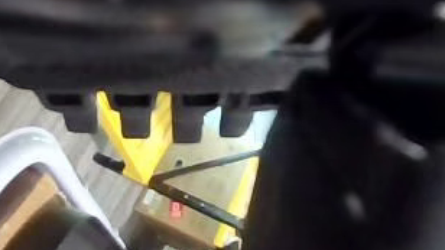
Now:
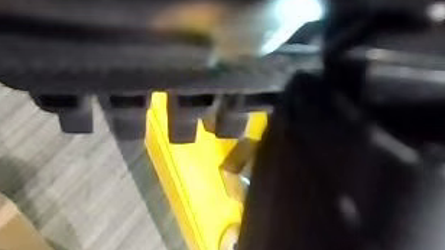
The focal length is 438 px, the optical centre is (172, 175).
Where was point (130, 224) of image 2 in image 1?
hidden
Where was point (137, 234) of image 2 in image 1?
hidden
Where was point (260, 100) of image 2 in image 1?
on the gripper
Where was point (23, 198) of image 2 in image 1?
out of view
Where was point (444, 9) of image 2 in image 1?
moved
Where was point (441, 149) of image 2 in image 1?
on the gripper
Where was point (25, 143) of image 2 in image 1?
out of view
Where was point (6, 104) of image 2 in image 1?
out of view
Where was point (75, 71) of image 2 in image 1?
on the gripper
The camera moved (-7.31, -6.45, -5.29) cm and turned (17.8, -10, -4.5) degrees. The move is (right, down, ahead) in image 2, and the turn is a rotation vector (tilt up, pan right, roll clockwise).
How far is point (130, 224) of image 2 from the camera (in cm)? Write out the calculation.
Match in image 1: hidden, so can't triangulate
Depth ≈ 122.0 cm
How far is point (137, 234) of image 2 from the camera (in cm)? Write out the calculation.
Match in image 1: hidden, so can't triangulate
Depth ≈ 125.8 cm
